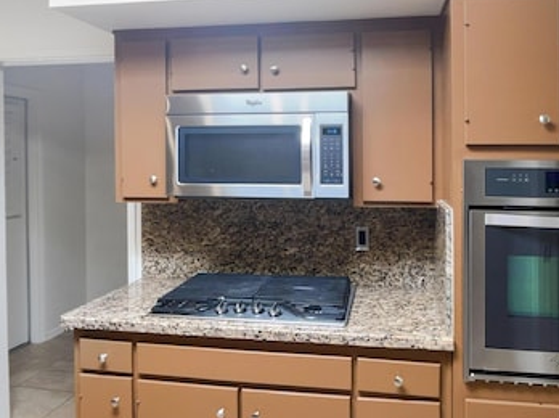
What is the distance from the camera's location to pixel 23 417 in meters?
3.56

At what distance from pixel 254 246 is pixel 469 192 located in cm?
115

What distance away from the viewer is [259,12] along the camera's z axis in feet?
7.52

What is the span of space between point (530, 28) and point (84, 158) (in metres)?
4.56

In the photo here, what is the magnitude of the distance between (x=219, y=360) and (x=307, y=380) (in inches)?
12.8

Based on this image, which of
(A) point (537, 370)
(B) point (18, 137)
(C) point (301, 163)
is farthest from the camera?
(B) point (18, 137)

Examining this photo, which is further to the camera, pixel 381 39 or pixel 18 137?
pixel 18 137

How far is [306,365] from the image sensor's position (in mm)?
2015

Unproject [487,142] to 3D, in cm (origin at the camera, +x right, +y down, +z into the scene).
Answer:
(66, -21, 191)

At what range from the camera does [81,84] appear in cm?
556

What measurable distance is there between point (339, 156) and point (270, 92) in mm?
397

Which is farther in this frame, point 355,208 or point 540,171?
point 355,208

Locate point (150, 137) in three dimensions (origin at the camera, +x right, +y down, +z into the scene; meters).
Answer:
(-0.54, -0.29, 2.57)

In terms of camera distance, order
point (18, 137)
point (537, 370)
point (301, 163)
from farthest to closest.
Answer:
point (18, 137) > point (301, 163) > point (537, 370)

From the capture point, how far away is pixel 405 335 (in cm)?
193

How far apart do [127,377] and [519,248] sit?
1.45 metres

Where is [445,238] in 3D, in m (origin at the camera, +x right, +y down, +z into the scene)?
(0.60, 0.11, 2.13)

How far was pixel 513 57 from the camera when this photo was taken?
6.26ft

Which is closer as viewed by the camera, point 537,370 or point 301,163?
point 537,370

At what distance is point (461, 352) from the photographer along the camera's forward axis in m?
1.90

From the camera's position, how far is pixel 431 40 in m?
2.35

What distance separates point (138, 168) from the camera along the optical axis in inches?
102

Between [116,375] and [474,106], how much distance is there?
1.57m
